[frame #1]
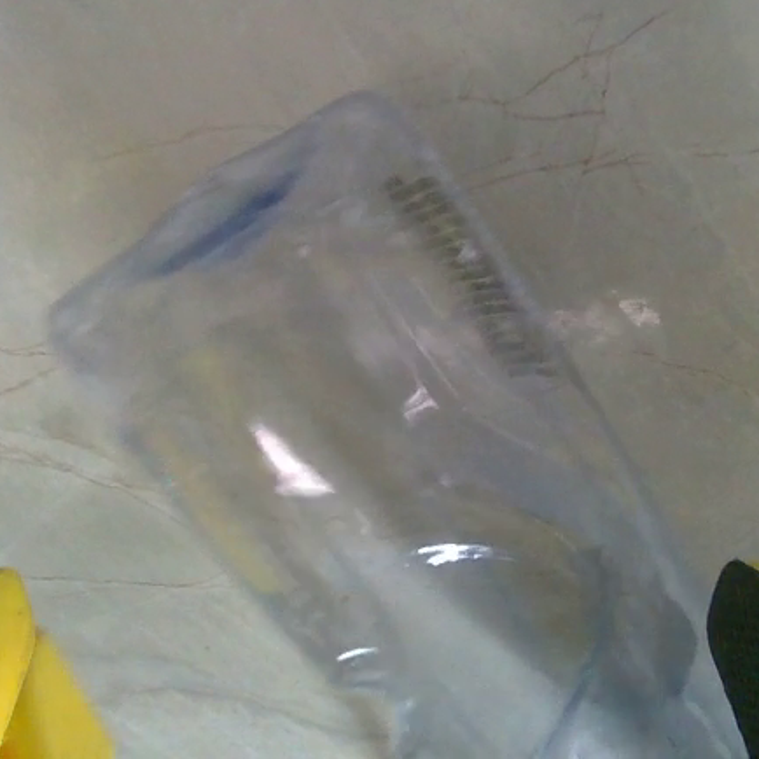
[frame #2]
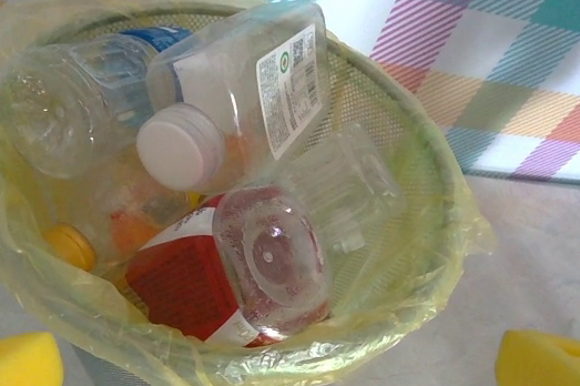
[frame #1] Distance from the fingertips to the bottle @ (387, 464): 49 mm.
